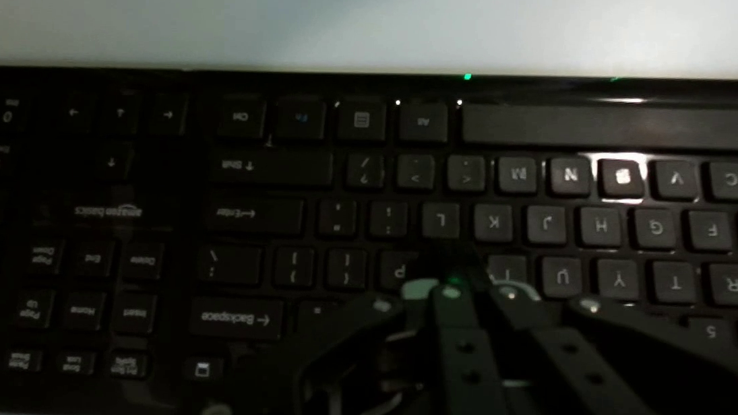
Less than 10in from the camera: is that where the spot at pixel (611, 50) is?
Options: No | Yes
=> Yes
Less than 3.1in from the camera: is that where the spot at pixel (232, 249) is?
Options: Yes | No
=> No
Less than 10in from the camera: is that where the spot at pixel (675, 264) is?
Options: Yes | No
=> Yes
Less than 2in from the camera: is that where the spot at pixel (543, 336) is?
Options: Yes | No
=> No
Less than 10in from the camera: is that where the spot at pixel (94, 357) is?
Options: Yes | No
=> Yes
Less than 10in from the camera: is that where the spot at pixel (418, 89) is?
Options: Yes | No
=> Yes
